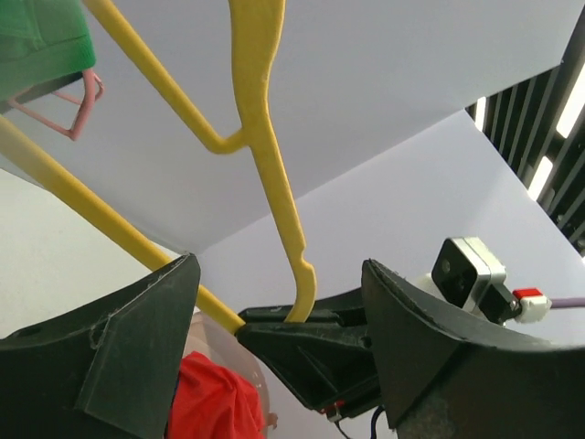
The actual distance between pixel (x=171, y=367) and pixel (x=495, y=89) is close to 1068 mm.
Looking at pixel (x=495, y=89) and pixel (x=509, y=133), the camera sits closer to pixel (x=495, y=89).
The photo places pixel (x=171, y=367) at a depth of 118 mm.
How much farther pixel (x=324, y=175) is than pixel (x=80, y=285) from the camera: 338 mm.
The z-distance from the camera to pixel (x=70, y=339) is 65 mm.
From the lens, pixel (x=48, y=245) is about 667 mm away.
